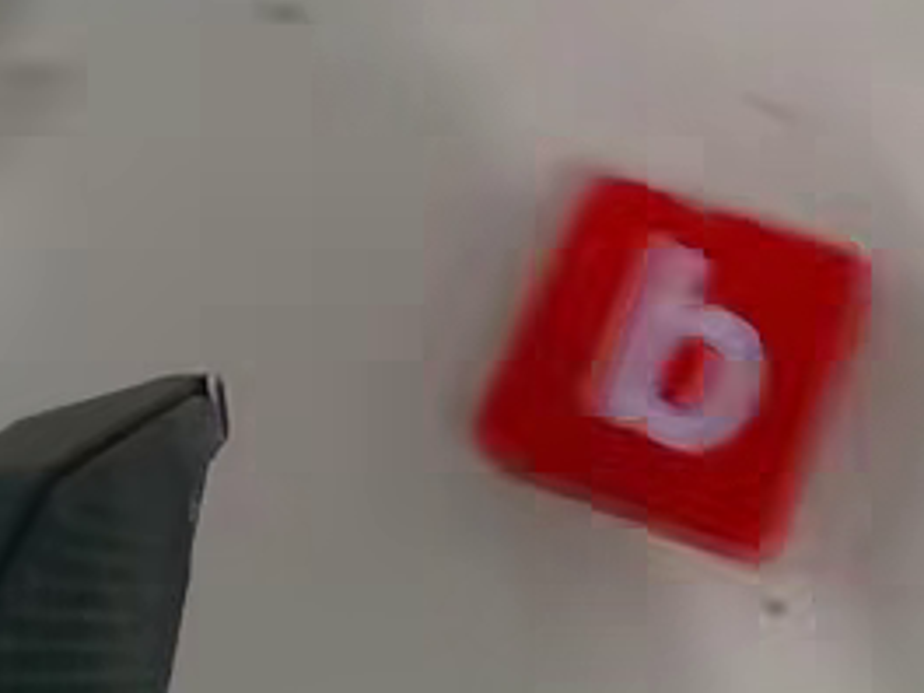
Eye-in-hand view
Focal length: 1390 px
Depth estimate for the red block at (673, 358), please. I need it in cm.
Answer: 14.0cm
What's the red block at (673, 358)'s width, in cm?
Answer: 3.2cm
